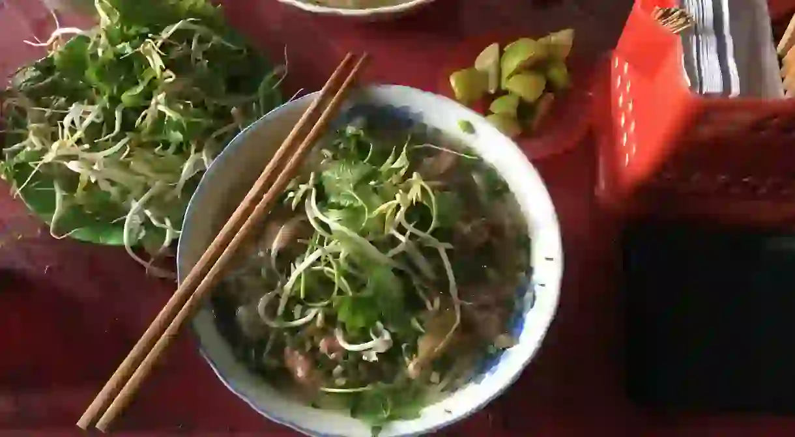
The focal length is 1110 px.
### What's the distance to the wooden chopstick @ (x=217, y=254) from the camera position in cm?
57.5 cm.

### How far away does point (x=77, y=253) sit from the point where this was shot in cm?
66.4 cm.

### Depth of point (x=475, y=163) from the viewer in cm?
61.6 cm.

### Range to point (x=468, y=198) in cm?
61.7 cm.

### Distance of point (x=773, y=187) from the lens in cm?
61.4 cm.

